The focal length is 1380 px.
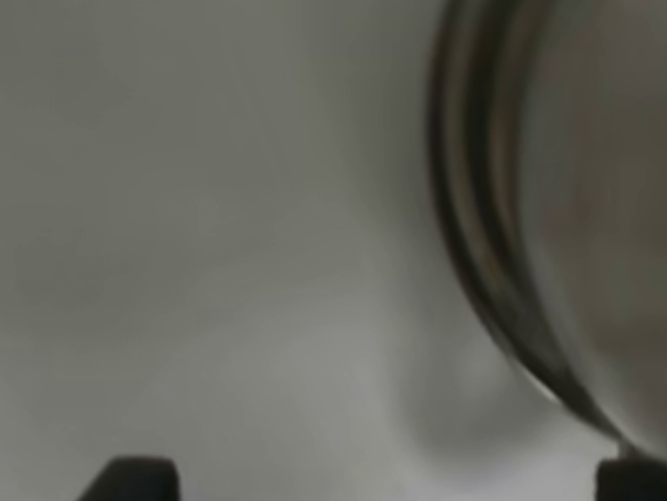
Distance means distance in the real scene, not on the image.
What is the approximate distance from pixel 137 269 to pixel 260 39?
0.029 m

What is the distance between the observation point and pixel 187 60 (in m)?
0.154

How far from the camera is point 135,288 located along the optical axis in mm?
157

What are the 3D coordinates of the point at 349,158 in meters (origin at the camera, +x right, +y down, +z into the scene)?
(0.002, -0.011, 0.157)

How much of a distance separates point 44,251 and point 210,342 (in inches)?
0.84

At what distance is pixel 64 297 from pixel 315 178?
0.031 meters

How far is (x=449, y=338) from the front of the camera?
16.1cm

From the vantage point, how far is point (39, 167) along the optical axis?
0.154 meters

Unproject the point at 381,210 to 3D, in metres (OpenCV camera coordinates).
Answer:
(0.005, -0.005, 0.158)

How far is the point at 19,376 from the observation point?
0.514ft

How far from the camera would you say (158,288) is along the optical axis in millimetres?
157

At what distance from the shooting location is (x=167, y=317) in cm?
15.8

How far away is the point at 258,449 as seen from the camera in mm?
160

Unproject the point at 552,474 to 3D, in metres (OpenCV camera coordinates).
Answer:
(0.026, 0.026, 0.164)

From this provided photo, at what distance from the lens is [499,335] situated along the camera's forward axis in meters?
0.161

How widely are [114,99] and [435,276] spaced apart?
42mm
